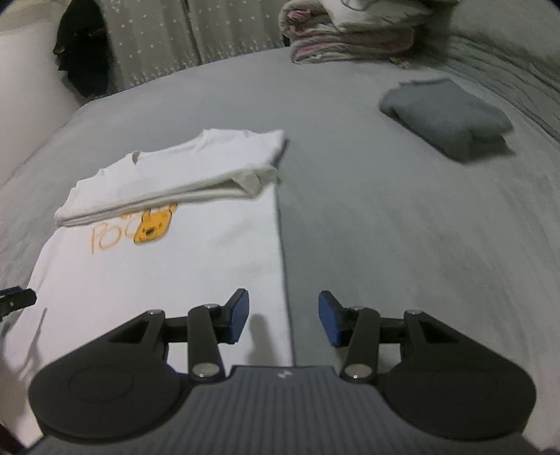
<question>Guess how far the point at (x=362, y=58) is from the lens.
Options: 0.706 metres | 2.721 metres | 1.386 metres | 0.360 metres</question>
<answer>0.706 metres</answer>
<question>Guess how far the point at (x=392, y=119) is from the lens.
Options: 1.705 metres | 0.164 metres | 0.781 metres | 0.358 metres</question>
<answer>0.358 metres</answer>
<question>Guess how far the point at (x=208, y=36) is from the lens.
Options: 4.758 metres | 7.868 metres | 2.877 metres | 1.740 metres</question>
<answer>1.740 metres</answer>
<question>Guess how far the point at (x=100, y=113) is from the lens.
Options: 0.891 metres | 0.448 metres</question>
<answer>0.891 metres</answer>
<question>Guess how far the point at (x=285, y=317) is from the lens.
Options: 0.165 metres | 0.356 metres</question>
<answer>0.165 metres</answer>
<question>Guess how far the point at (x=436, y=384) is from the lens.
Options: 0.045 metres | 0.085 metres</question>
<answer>0.045 metres</answer>
